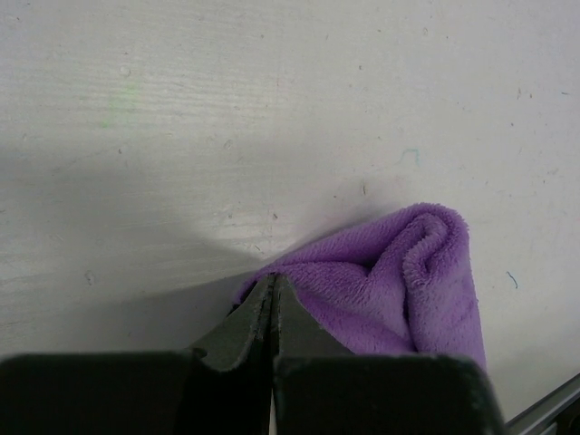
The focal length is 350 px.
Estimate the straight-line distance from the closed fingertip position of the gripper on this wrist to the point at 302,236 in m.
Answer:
0.024

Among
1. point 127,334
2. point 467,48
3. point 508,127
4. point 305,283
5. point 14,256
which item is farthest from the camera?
point 508,127

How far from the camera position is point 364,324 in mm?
155

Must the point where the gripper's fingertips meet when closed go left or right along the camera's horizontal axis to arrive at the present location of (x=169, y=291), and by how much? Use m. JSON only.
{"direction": "left", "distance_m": 0.040}

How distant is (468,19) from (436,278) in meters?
0.151

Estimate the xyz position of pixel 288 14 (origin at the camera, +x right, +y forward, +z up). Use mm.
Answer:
(-3, 140, 83)

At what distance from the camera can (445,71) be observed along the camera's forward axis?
0.191m

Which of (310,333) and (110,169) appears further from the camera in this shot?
(110,169)

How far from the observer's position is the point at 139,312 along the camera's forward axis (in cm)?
12.9

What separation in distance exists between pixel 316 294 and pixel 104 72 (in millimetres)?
112

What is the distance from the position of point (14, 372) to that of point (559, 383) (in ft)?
1.481

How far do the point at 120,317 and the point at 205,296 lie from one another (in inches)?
1.22

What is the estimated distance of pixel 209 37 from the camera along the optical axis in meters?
0.126

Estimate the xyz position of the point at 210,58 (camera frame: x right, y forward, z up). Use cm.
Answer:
(-3.1, 12.8, 5.9)

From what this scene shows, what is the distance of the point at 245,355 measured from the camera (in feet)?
0.227

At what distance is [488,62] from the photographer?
0.684 ft

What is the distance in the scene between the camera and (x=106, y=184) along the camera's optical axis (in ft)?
0.384

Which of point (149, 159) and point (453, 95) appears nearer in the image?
point (149, 159)

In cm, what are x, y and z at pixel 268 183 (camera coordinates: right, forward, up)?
(-1.1, 14.8, 1.5)

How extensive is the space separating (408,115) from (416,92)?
0.013 meters

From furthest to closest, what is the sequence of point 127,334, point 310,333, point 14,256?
point 127,334 > point 14,256 > point 310,333

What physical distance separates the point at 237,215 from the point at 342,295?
2.18 inches

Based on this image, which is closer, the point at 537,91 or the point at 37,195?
the point at 37,195

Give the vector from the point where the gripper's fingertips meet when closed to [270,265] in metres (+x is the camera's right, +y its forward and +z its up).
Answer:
(-0.003, 0.005, 0.005)

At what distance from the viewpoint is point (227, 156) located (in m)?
0.137

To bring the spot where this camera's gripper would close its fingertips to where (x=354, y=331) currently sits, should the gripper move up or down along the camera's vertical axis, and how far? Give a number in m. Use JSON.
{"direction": "down", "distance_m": 0.024}

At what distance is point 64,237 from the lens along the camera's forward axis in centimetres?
11.3
